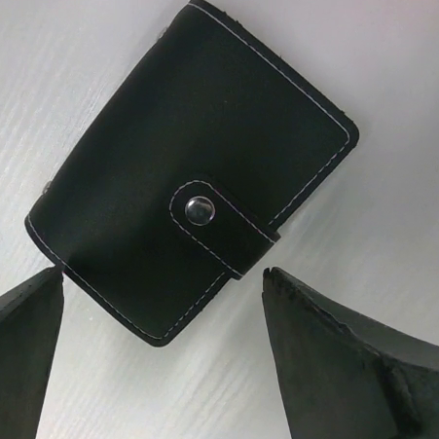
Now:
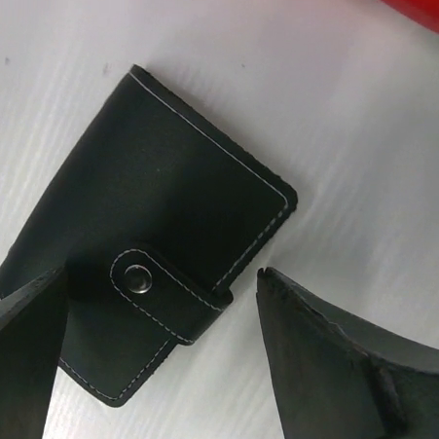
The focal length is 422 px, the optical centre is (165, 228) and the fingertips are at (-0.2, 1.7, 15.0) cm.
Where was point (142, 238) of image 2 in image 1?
[205, 170]
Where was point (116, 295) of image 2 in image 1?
[173, 228]
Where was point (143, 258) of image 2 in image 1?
[206, 190]
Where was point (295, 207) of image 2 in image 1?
[356, 144]
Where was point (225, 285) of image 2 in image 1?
[282, 219]
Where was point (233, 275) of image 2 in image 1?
[291, 209]
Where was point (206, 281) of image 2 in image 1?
[265, 215]
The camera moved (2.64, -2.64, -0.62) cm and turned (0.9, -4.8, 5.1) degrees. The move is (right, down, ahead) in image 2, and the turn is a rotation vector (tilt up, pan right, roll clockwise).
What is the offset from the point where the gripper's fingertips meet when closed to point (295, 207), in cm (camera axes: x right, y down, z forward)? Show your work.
In image 1: (356, 144)
Lens distortion: small
Corrected for the turn = (356, 144) rotated by (-0.9, 4.8, -5.1) degrees = (391, 129)
Shift in x = 391 - 295 = 96 px
Pixels from centre = 391 - 165 = 226 px
Depth = (focal length × move right - pixels from centre × move ahead) / shift = (422 × 2.64 - 226 × (-0.62)) / 96 = (1114.08 - (-140.12)) / 96 = 1254.2 / 96 = 13.1 cm
Right of the camera = (x - centre x) × depth / focal length = (295 - 165) × 13.1 / 422 = 4.0 cm
Down from the camera = (y - centre y) × depth / focal length = (207 - 228) × 13.1 / 422 = -0.7 cm
From the fingertips = (right, down, depth) - fingertips = (4.0, -0.7, 13.1) - (-0.2, 1.7, 15.0) = (4.2, -2.4, -1.9) cm
Would closing now pinch that exact spot? no
